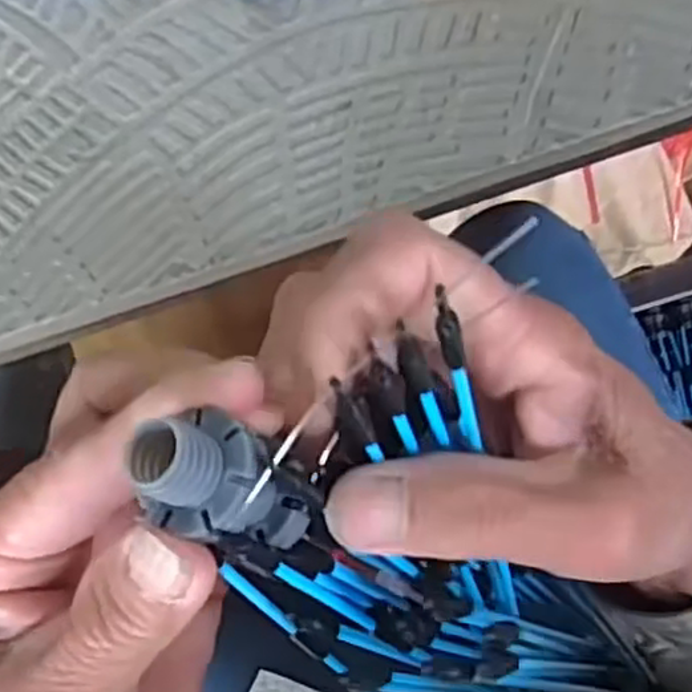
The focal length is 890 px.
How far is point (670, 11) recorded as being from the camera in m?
0.30

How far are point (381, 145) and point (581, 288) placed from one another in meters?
0.23

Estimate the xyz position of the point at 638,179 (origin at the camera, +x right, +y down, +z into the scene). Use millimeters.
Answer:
(276, -154, 856)

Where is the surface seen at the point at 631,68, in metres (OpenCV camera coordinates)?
(0.093, -0.089, 0.299)

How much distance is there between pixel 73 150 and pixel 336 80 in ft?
0.32

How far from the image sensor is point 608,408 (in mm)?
191

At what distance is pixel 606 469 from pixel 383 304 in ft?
0.20

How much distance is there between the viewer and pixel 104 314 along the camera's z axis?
320 millimetres

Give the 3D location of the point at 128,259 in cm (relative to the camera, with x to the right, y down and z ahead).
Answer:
(-7.7, -3.0, 32.0)

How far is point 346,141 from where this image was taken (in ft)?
1.02

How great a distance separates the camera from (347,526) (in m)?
0.17

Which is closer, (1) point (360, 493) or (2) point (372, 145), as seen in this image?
(1) point (360, 493)

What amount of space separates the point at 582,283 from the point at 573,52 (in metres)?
0.22

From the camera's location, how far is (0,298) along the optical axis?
0.32 m

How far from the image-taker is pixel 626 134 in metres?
0.30

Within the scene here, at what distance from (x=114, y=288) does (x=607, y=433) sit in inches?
7.59

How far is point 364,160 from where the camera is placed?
310 millimetres

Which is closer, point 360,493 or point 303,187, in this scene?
point 360,493

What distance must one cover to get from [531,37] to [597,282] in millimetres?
233

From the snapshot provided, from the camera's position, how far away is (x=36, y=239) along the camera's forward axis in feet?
1.07
